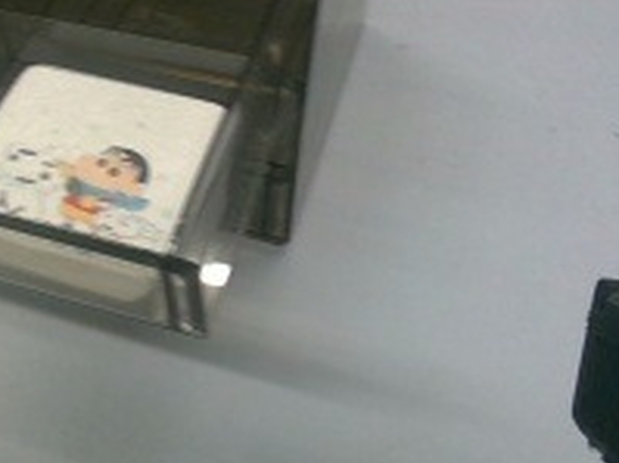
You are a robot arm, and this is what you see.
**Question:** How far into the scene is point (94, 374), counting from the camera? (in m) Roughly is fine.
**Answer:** Seen from the camera, point (94, 374) lies at a depth of 0.20 meters.

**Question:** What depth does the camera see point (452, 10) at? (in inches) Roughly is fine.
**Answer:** Measured from the camera, point (452, 10) is 13 inches away.

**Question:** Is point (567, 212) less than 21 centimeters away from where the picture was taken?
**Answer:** no

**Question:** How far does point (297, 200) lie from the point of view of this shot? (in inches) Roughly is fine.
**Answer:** The estimated depth of point (297, 200) from the camera is 10 inches.

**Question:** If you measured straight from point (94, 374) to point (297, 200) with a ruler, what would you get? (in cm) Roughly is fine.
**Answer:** distance from point (94, 374) to point (297, 200) is roughly 10 centimeters

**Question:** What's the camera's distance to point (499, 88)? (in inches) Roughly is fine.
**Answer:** In this image, the depth of point (499, 88) is roughly 12 inches.

